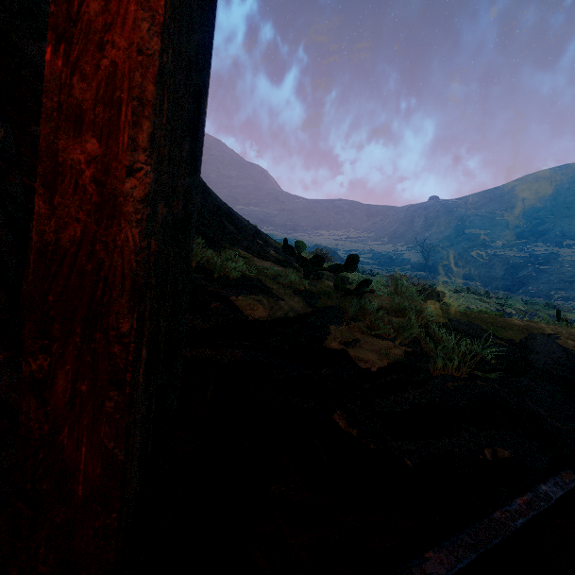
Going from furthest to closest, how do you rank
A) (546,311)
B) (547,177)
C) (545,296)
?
(547,177) → (545,296) → (546,311)

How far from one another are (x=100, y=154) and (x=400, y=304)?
10.6ft

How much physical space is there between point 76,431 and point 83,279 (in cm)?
29

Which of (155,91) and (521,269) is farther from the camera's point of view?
(521,269)

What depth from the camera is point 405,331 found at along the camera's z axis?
2.75 meters

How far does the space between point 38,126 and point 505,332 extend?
4621 millimetres

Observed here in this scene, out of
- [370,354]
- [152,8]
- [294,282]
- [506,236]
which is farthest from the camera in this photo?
[506,236]

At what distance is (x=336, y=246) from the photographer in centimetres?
7087

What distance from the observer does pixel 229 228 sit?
5320 mm

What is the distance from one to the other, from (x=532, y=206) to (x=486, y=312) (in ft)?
261

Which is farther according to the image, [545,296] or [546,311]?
[545,296]

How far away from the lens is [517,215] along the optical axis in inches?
2495

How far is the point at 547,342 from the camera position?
3.04 metres

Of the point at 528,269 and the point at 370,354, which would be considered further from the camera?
the point at 528,269

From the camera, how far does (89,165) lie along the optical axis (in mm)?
545

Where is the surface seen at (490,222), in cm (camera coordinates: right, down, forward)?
(4192, -1347, 6264)

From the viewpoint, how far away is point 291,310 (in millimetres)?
2899

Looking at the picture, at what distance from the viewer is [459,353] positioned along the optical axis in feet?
8.68

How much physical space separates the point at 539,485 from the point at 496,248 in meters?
61.5

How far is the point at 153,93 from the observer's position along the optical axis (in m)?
0.53

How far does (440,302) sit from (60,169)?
6.77 metres

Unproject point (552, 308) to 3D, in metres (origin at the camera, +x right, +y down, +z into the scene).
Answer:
(17.26, 1.35, 19.83)

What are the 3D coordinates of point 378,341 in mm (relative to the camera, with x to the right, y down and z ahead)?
(822, 488, 2757)
